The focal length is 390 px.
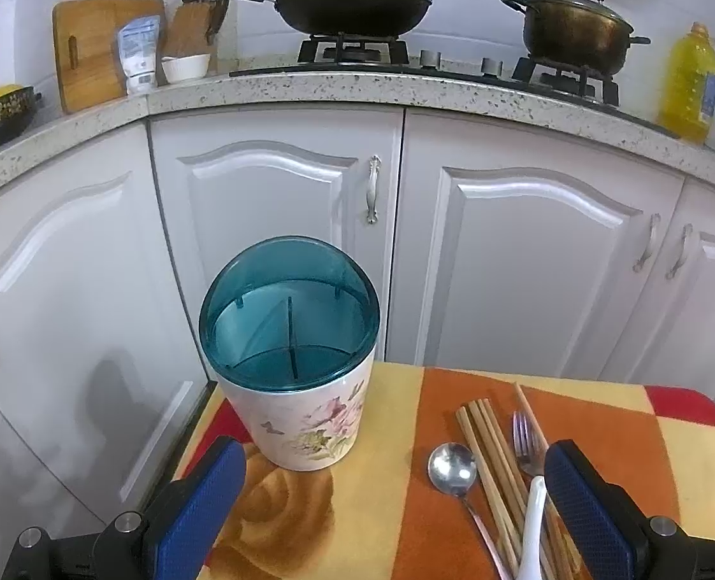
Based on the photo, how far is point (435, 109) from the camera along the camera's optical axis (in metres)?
0.50

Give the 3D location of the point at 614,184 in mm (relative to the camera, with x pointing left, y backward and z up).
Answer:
(-373, -478, 170)

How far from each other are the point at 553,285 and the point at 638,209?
19.6cm

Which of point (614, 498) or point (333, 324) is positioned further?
point (333, 324)

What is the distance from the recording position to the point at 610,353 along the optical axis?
2.089 ft

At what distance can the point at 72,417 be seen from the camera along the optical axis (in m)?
0.49

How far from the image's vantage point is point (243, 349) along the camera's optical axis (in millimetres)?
279

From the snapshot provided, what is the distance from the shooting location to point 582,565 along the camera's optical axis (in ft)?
0.65

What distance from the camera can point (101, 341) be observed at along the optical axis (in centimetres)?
56.5

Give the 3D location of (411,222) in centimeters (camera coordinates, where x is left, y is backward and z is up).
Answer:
(-8.2, -60.3, 10.6)

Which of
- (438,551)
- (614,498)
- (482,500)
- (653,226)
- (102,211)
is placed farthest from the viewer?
(102,211)

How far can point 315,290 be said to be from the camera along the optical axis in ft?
1.00

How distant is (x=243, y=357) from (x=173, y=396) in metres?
0.65

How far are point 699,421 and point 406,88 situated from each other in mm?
547

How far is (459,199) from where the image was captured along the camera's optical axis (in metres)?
0.56

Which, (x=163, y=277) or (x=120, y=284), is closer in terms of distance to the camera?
(x=120, y=284)

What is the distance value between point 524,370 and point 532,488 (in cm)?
50.3
